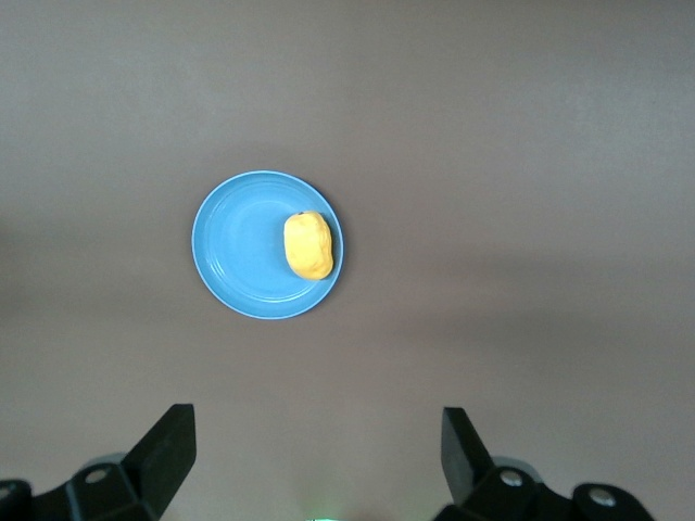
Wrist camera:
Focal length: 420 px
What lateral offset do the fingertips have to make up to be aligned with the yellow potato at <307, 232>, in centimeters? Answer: Left 3.8 centimeters.
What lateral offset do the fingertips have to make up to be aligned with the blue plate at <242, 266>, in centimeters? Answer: Left 13.1 centimeters.
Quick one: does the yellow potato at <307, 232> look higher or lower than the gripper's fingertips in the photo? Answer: Higher.
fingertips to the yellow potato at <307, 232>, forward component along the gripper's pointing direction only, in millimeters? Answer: 361 millimeters.
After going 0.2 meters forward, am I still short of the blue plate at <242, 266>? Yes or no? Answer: Yes.
